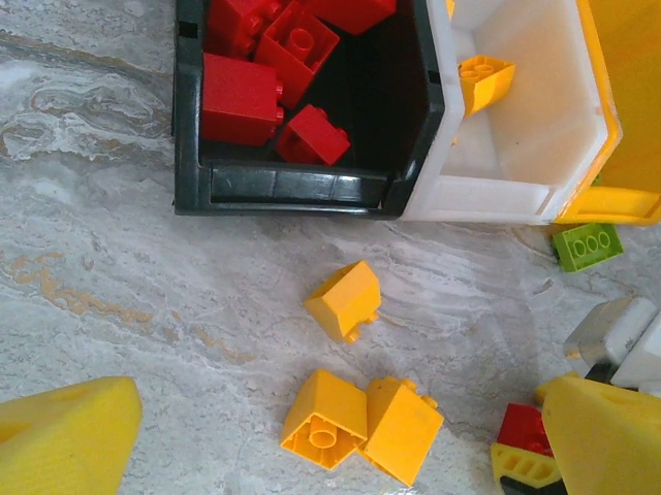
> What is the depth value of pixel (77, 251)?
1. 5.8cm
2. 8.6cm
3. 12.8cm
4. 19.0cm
4
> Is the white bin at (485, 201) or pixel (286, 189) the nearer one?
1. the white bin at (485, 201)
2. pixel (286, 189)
2
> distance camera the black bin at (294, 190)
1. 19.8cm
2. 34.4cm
1
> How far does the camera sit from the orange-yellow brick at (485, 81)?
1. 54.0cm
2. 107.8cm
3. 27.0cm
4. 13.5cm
3
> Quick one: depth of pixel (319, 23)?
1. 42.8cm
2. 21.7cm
2
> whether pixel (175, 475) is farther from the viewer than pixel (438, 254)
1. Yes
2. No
2
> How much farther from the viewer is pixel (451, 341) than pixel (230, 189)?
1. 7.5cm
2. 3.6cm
1
